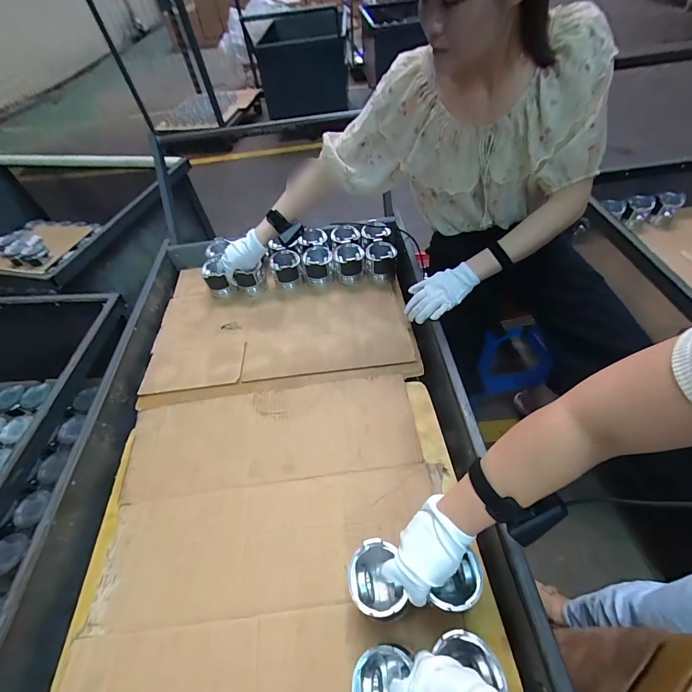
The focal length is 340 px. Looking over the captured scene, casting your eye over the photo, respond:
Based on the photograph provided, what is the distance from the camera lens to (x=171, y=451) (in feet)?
2.24

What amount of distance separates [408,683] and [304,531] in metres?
0.25

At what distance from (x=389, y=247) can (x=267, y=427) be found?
23.47 inches

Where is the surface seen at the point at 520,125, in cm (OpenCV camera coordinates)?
(36.1, -45.7, 70.7)

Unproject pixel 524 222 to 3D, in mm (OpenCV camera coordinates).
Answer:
(404, -279, 770)

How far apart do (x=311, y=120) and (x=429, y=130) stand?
0.52 metres

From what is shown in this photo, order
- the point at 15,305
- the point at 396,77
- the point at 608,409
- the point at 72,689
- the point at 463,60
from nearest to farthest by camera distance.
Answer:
the point at 608,409
the point at 72,689
the point at 463,60
the point at 396,77
the point at 15,305

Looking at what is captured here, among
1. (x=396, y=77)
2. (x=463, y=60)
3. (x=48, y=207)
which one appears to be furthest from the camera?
(x=48, y=207)

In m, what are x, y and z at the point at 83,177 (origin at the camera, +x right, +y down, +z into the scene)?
(-1.232, -0.792, 1.601)

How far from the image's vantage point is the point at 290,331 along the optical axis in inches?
34.27

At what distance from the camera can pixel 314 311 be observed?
0.90 meters

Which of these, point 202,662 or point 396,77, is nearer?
point 202,662

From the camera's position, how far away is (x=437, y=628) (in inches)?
19.10

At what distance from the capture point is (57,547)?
56.6cm

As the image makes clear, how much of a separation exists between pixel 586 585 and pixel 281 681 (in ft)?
3.29

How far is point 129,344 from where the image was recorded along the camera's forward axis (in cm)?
81.3

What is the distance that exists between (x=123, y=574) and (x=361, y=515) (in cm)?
40.5

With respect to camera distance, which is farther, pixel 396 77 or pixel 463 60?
pixel 396 77

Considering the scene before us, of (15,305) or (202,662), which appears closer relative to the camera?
(202,662)

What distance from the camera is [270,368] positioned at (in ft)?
2.62

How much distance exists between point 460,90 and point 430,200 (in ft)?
0.73

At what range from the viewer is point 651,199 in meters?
1.23

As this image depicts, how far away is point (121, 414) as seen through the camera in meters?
0.76
